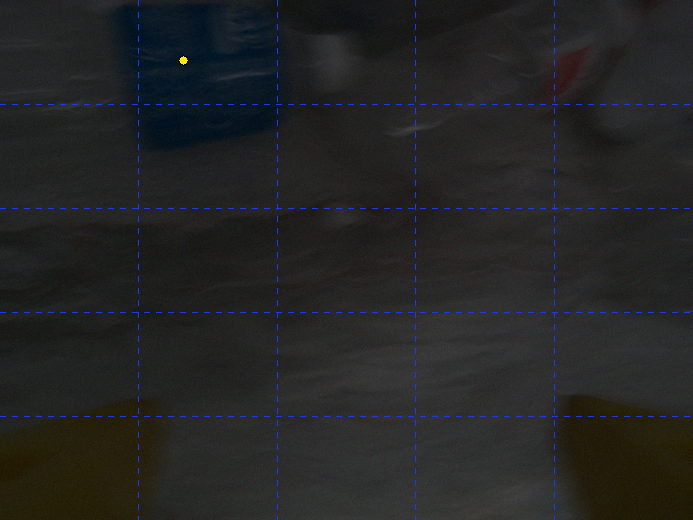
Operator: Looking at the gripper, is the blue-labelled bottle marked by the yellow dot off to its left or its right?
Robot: Easy: left.
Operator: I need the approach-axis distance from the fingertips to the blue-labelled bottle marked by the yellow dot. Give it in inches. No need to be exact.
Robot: Looks like 5 in.
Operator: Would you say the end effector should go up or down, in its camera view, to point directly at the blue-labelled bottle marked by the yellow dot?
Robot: Up from the camera's view.
